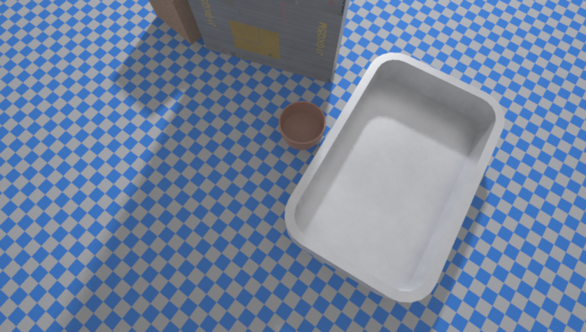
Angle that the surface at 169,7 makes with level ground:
90 deg
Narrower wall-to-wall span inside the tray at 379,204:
5 inches
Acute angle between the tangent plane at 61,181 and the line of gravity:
90 deg
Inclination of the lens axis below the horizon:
72 deg
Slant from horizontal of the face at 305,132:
0 deg
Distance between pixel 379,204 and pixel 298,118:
5 inches
